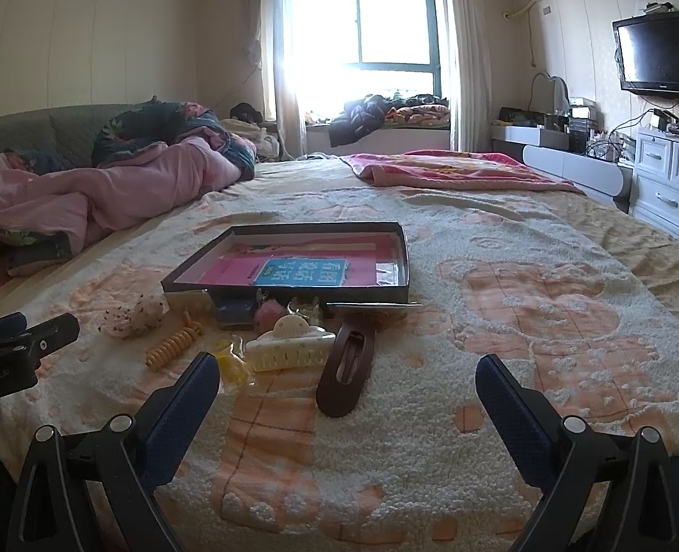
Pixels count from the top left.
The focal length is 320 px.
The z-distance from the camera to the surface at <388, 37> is 280.4 cm.
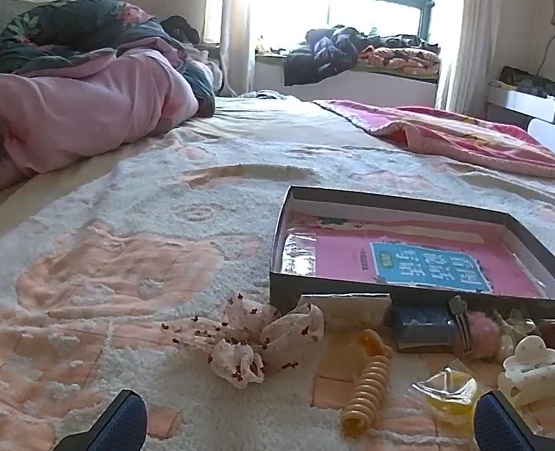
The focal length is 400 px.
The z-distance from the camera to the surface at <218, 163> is 73.6 cm.
